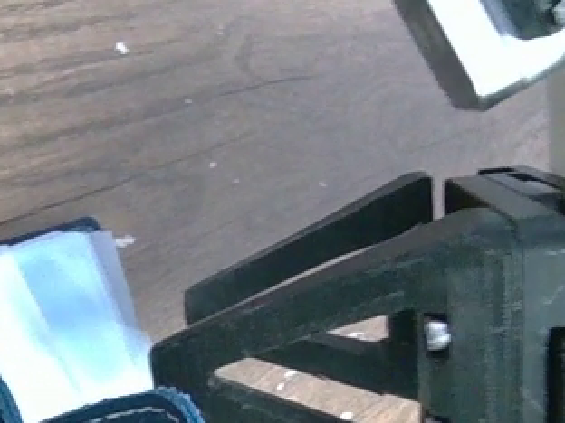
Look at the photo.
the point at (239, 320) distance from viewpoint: 15 cm
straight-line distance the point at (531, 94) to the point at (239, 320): 50 cm
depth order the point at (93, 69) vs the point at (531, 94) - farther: the point at (531, 94)
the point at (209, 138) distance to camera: 30 cm
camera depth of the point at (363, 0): 43 cm
